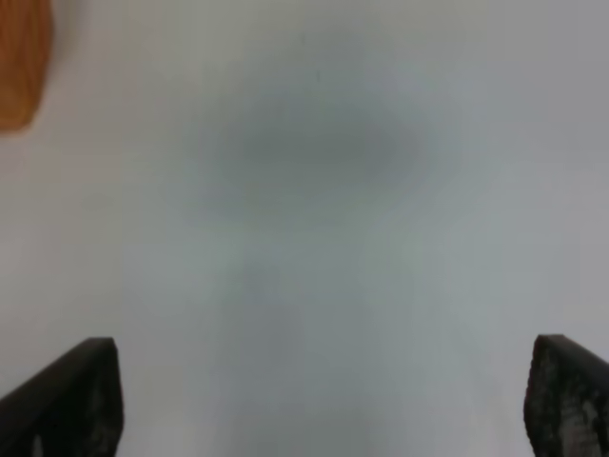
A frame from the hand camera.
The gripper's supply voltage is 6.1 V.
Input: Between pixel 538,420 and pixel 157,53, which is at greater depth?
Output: That's pixel 157,53.
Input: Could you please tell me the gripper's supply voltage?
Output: The gripper's supply voltage is 6.1 V.
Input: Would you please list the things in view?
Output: Two dark gripper fingers, a brown object, a pale grey surface
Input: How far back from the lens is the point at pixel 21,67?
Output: Maybe 40.2 centimetres.
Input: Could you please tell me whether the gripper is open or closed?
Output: The gripper is open.
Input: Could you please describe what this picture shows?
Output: A blurry view of a pale grey surface, with a brown object partly in view at the top left and two dark gripper fingers at the bottom corners.
